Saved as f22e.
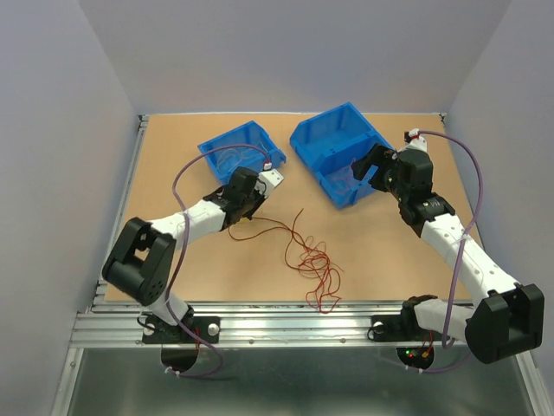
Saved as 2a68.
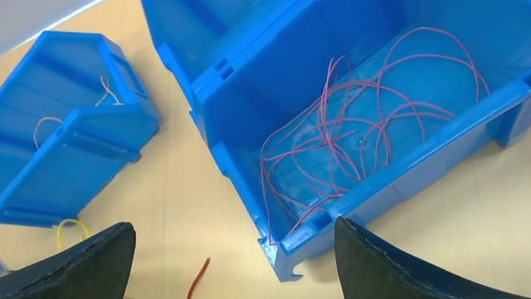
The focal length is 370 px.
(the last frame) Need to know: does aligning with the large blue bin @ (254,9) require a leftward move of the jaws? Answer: No
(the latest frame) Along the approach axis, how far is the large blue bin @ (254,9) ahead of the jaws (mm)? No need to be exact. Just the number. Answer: 345
